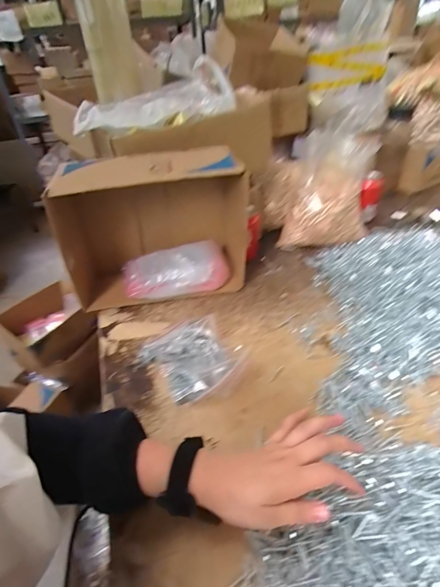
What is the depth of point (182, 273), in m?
0.649
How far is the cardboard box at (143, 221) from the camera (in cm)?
65.1
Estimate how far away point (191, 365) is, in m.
0.518
